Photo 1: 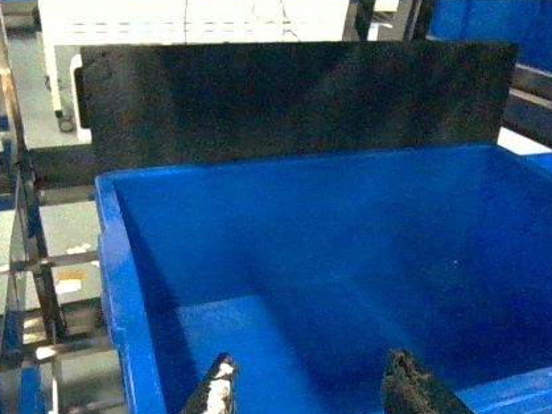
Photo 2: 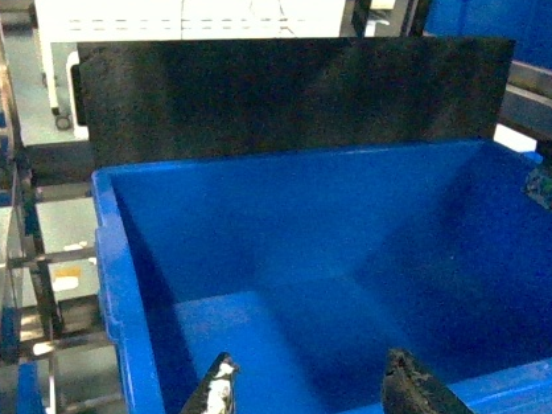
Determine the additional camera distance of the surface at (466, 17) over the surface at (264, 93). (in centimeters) 53.1 centimeters
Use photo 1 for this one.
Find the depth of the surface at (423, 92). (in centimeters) 60.6 centimeters
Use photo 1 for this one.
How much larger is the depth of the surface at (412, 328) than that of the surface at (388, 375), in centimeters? 48.3 centimeters
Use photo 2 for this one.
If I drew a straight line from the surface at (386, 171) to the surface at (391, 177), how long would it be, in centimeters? 1.1 centimeters
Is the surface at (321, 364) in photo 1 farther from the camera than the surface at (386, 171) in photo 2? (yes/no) no
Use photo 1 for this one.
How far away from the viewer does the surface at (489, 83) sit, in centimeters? 63.8 centimeters
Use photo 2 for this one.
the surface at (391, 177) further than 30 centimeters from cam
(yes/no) yes
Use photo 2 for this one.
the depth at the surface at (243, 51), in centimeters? 52.0 centimeters
